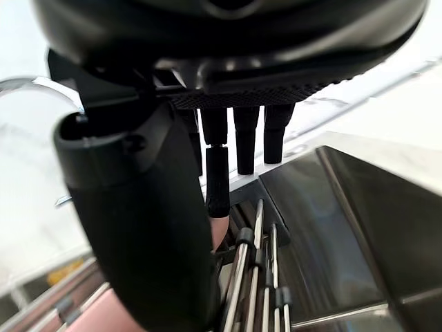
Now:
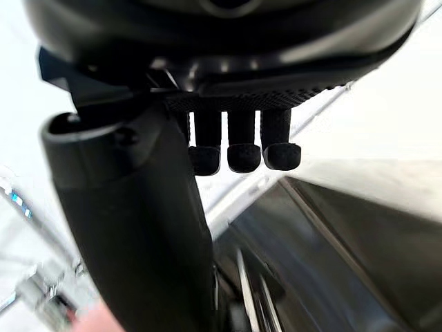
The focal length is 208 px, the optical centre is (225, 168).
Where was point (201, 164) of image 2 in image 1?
moved
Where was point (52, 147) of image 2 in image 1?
on the gripper
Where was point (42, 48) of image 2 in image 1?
on the gripper
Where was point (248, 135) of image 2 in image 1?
moved
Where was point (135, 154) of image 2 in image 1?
on the gripper
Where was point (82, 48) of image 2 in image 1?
on the gripper
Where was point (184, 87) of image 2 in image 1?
on the gripper
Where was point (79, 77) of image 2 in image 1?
on the gripper
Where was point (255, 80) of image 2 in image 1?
on the gripper
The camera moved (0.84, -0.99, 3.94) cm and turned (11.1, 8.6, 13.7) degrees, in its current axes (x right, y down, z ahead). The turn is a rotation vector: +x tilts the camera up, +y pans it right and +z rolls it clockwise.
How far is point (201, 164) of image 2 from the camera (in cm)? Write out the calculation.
Same point in image 1: it moved, so can't triangulate
Depth by eye ≈ 12.5 cm
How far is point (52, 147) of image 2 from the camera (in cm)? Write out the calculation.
Same point in image 1: it moves with the camera, so can't triangulate
Depth by eye ≈ 4.3 cm
